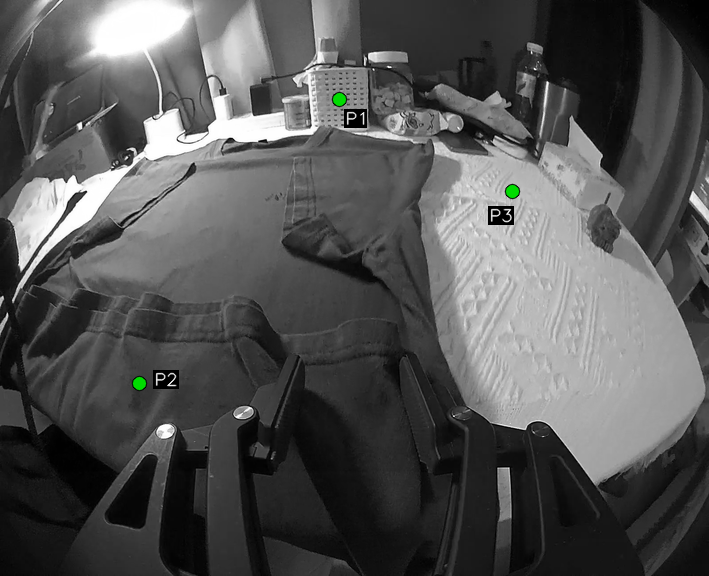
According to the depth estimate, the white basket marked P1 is 14.1 in from the camera.
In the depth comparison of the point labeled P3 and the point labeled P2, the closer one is the point labeled P2.
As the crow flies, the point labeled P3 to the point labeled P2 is 15.5 in.
